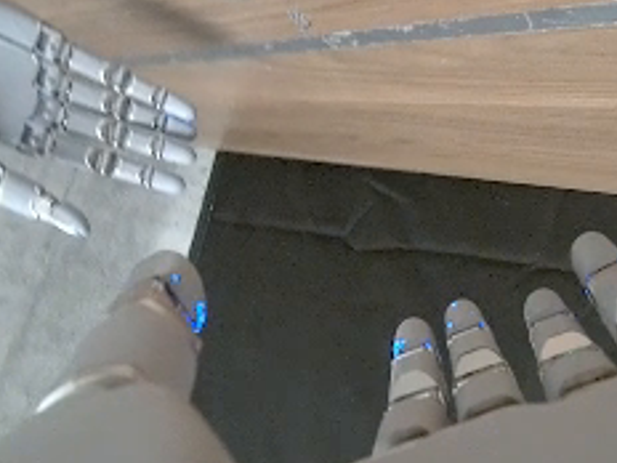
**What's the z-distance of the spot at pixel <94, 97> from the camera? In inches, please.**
It's about 18.1 inches away.

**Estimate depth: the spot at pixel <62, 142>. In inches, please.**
Roughly 18.0 inches from the viewpoint.

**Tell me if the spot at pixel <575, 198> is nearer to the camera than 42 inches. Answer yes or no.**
yes

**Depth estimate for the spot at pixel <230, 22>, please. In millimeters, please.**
About 538 millimeters from the camera.

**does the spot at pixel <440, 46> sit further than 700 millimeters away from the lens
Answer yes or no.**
no

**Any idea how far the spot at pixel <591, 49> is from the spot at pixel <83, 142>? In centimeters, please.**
~35.2 centimeters

